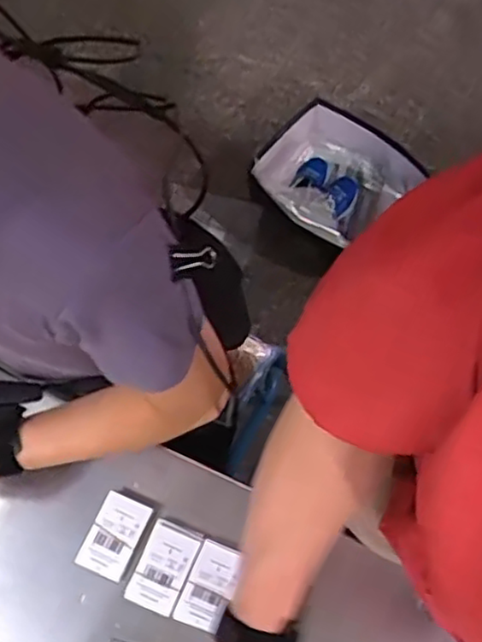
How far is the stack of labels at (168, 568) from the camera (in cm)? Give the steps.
Edges: (181, 527), (145, 608)
Actual size ~ 9.3 cm
Size in the image = sqrt((181 - 145)**2 + (608 - 527)**2) = 89 px
Focal length ~ 680 px
Depth = focal length * actual size / size in the image = 680 * 9.3 / 89 = 71.1 cm
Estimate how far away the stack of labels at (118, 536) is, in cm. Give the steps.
Edges: (131, 496), (95, 574)
Actual size ~ 9.0 cm
Size in the image = sqrt((131 - 95)**2 + (574 - 496)**2) = 86 px
Depth = focal length * actual size / size in the image = 680 * 9.0 / 86 = 71.2 cm
